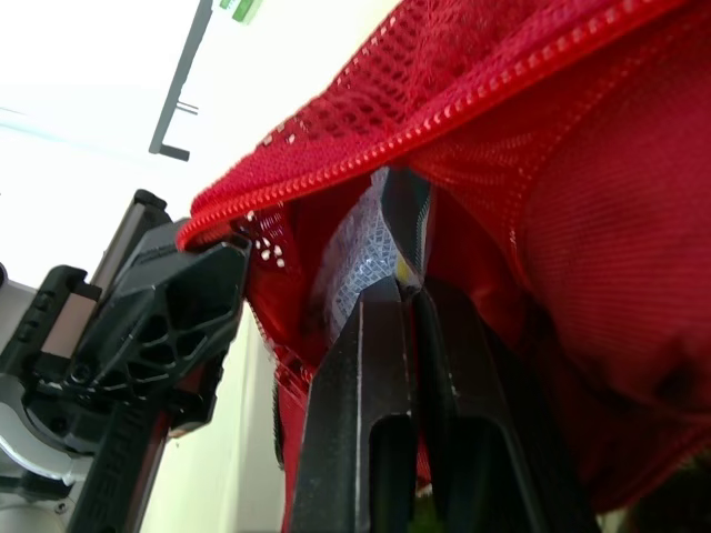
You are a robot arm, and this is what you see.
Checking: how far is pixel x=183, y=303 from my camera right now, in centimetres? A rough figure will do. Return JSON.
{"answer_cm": 10}
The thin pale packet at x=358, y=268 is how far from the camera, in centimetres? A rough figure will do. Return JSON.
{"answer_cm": 10}
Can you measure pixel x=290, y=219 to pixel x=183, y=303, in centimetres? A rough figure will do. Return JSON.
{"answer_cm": 3}
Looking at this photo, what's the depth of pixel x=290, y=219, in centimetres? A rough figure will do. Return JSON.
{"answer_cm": 11}
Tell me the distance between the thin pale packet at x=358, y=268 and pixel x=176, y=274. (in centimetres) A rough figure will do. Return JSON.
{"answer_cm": 4}
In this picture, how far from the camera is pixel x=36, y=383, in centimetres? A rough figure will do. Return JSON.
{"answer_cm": 12}
